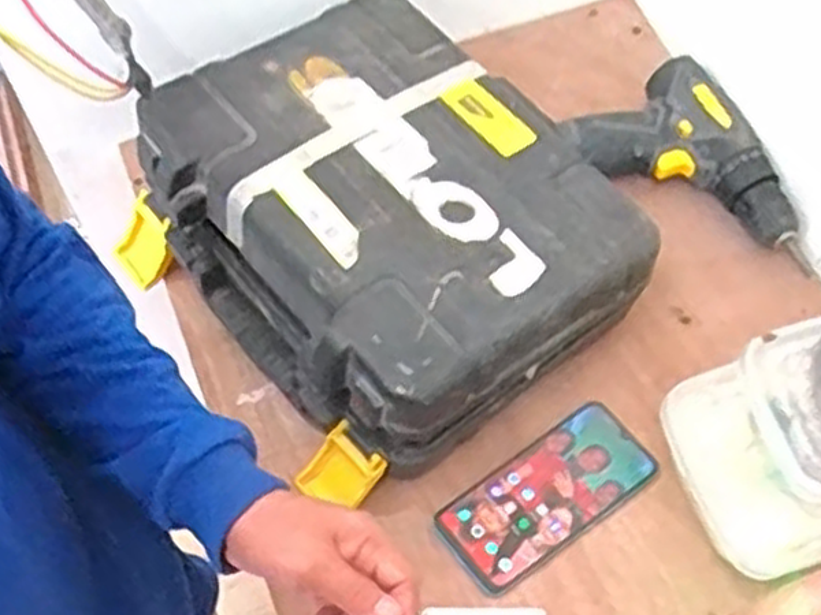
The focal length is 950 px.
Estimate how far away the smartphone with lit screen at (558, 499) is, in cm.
69.7
